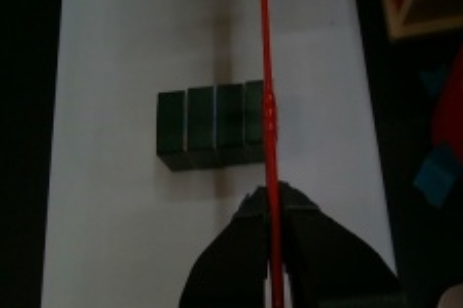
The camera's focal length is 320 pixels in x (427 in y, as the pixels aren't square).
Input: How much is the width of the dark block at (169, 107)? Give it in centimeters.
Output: Approximately 1.9 centimeters.
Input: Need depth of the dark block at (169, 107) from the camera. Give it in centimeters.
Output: Approximately 23.1 centimeters.
